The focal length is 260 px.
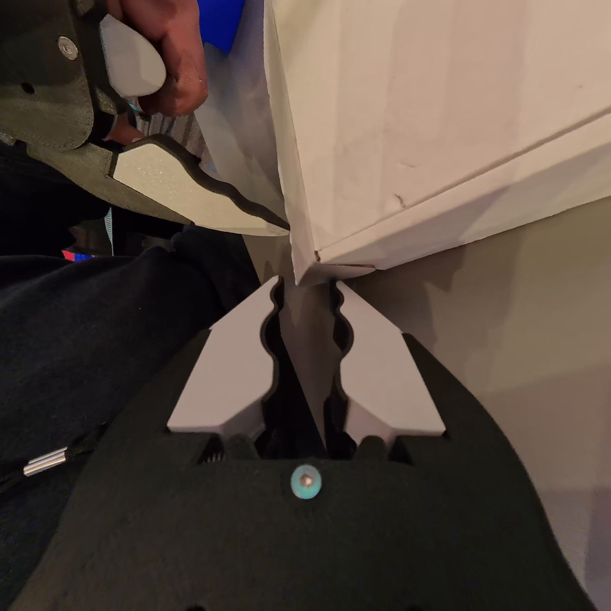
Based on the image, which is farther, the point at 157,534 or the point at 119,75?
the point at 119,75

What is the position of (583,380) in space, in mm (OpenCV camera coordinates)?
(97, 26, 89)

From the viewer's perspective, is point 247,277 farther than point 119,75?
Yes

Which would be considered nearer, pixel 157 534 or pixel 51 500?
pixel 157 534

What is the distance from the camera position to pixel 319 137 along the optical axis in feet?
0.338

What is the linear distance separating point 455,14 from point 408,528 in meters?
0.121

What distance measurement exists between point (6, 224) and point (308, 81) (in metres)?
0.319

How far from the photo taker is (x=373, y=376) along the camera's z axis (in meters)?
0.077

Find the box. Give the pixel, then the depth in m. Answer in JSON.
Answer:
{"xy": [413, 115], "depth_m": 0.078}

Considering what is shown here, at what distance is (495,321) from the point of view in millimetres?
108

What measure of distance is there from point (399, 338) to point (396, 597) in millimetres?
65

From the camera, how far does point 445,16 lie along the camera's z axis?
0.231 feet

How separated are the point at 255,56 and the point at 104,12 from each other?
173 mm

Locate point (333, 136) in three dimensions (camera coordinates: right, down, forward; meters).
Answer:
(0.011, -0.065, 0.098)

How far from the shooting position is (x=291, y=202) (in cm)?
12.8

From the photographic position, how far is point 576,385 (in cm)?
9.1

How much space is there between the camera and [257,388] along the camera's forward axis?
0.073 meters

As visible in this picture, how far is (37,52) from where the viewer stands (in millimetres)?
95
